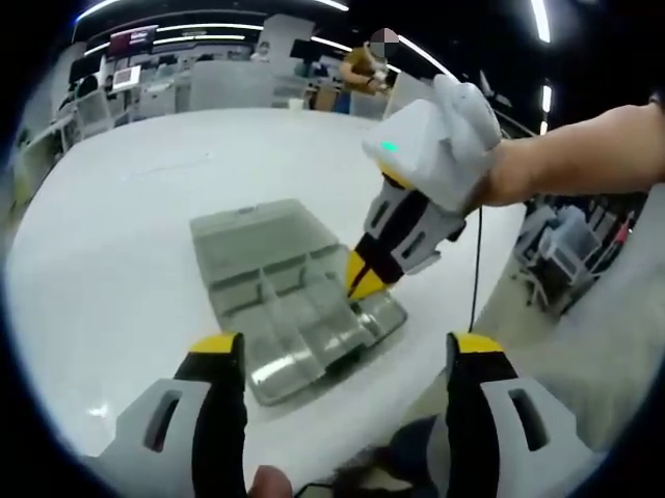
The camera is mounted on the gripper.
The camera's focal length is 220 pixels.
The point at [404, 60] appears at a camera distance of 3.508 m.
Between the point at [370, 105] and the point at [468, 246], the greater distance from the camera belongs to the point at [370, 105].
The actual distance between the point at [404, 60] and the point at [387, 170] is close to 5.383 m.
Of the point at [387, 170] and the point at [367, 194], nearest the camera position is the point at [387, 170].
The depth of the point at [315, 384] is 0.178 m.
